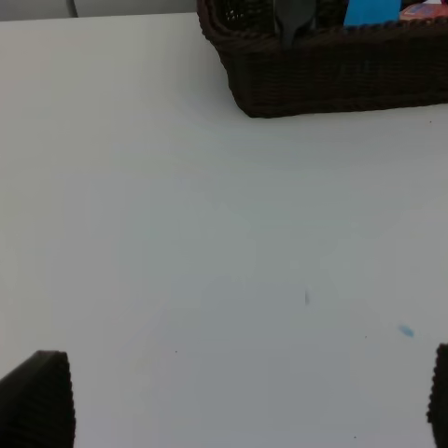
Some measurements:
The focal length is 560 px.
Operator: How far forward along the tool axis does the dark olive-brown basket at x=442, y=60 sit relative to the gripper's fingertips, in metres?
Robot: Roughly 0.398 m.
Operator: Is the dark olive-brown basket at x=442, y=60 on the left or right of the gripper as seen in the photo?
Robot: Right!
